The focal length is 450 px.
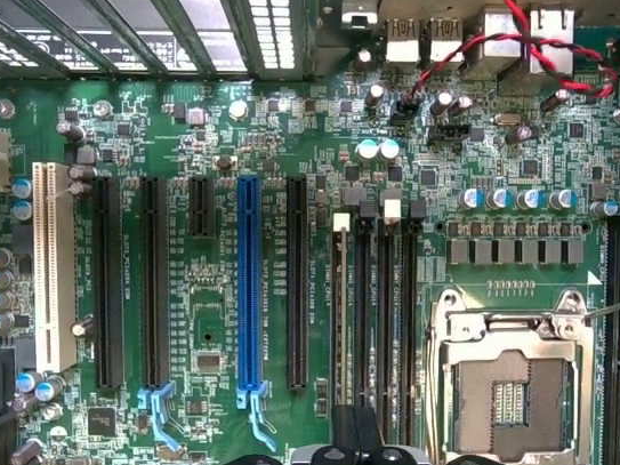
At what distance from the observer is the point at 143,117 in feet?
0.651

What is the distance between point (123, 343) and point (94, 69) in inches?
4.62

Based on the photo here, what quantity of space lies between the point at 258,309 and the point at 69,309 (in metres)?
0.080

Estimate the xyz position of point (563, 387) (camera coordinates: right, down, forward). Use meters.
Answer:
(0.115, 0.070, 0.196)

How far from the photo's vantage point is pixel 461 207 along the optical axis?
19.8cm

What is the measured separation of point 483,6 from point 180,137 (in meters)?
0.133

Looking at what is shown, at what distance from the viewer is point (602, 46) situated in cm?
19.4

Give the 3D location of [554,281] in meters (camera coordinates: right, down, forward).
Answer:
(0.111, 0.022, 0.199)

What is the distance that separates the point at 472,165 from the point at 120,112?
6.15 inches

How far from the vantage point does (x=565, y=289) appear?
0.198 meters

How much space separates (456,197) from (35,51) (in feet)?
0.584

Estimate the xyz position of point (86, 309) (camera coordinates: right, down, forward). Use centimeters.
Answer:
(-9.8, 3.4, 19.7)

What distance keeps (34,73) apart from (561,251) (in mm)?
239

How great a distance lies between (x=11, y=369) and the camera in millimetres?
194

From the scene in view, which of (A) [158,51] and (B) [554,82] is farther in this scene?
(A) [158,51]

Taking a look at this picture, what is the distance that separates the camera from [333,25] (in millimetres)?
186

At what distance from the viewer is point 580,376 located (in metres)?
0.198

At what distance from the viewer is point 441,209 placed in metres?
0.199

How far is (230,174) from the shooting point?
199 millimetres
